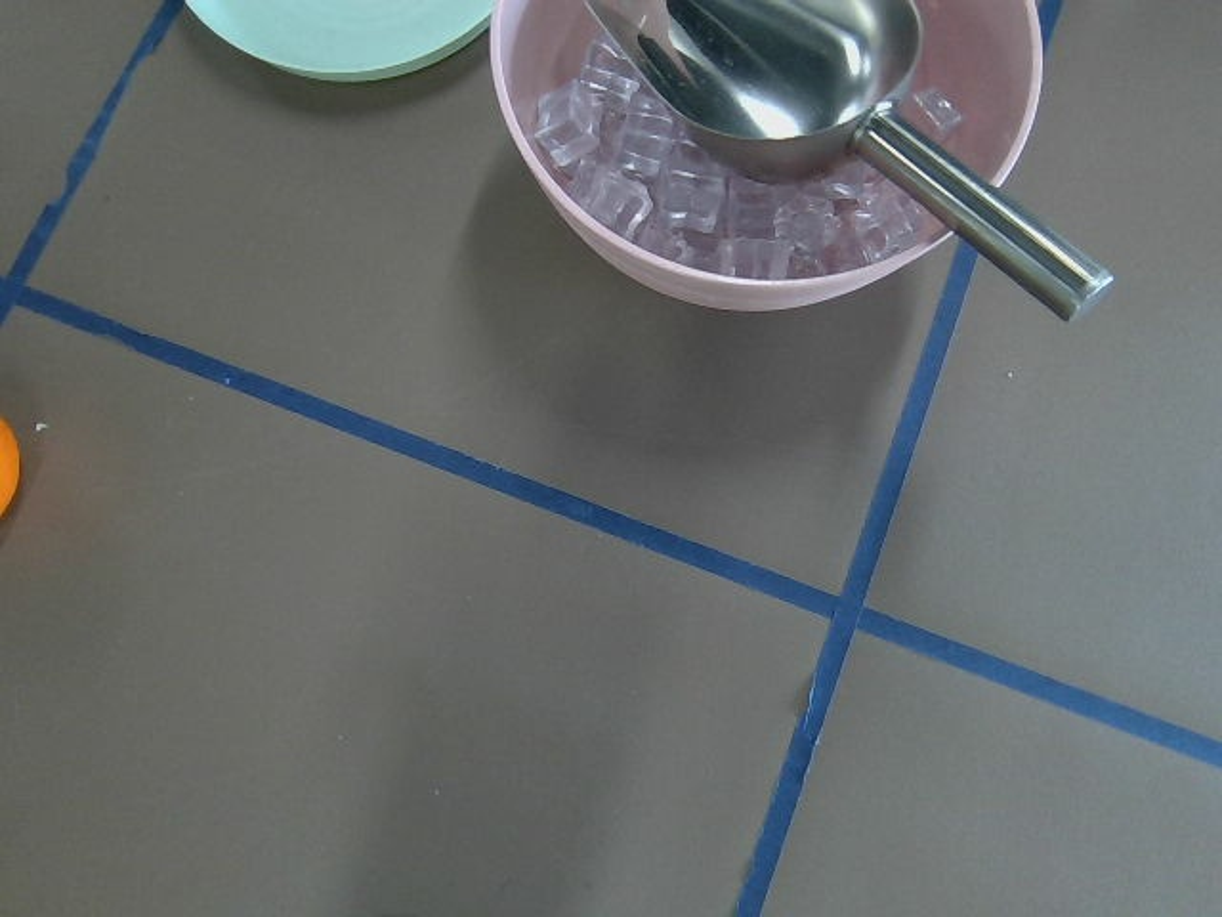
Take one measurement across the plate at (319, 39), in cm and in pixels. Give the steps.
Actual size ≈ 11.4 cm
Edge pixels: (226, 41), (470, 41)
Apparent size = 470 − 226 = 244 px
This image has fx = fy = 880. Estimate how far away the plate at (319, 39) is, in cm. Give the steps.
Depth = focal length × actual size / apparent size = 880 × 11.4 / 244 = 41.1 cm
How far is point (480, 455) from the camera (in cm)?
38.2
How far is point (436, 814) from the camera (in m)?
0.354
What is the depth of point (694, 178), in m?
0.355
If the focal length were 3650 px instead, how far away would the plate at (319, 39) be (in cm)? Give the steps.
Depth = focal length × actual size / apparent size = 3650 × 11.4 / 244 = 170.5 cm
